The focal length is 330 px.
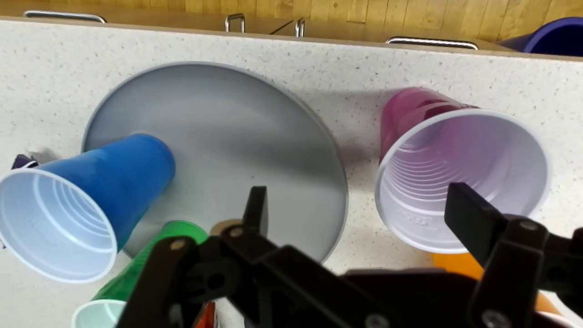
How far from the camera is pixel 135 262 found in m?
0.30

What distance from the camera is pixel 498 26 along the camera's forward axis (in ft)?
3.34

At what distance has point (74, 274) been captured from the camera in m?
0.25

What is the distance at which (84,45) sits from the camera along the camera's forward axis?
290mm

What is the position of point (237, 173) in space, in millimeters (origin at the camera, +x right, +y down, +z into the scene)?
(-56, 13, 327)

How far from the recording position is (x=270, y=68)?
0.929 feet

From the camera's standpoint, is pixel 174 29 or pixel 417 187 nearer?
pixel 417 187

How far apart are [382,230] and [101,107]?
0.960ft

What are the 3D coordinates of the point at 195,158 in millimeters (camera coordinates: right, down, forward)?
(-97, -2, 325)

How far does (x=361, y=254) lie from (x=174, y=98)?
247 millimetres

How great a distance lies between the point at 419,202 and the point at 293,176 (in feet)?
0.40

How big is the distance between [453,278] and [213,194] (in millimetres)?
281

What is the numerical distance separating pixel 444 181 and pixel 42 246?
0.31 metres

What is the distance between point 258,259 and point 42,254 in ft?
0.79

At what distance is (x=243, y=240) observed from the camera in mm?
106

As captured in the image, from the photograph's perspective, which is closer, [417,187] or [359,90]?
[417,187]

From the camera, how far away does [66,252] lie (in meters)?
0.26

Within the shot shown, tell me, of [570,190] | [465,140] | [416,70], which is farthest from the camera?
[570,190]

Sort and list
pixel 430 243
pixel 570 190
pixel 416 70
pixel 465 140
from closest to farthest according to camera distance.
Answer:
pixel 430 243, pixel 465 140, pixel 416 70, pixel 570 190

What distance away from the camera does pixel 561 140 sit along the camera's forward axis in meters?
0.28

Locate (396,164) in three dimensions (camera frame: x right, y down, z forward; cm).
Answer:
(8.4, 0.3, 27.6)

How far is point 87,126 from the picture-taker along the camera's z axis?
304 mm

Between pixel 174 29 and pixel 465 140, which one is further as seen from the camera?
pixel 174 29
